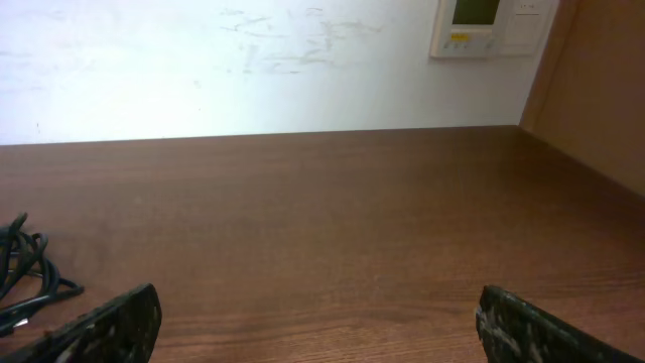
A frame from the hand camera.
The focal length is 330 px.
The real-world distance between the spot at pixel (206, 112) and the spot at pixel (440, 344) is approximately 51 centimetres.
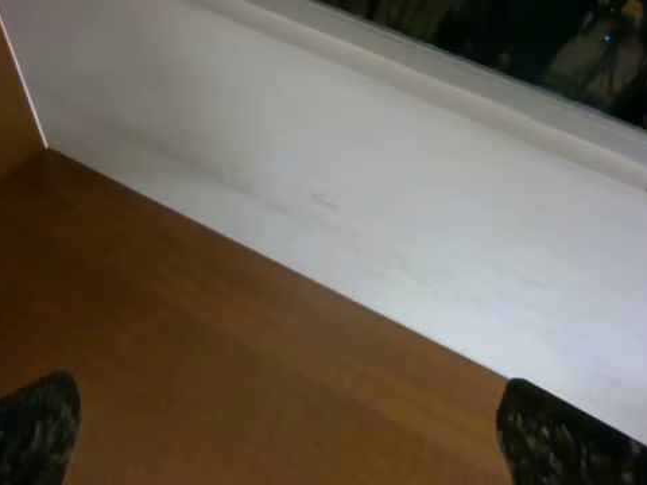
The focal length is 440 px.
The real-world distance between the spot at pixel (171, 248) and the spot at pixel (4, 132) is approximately 34 centimetres.
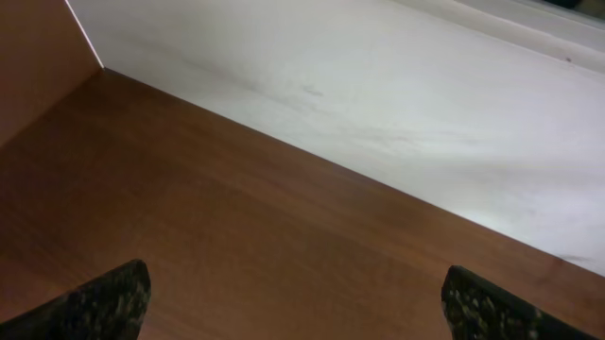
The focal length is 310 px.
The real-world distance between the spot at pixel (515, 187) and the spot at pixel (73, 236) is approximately 77 centimetres.
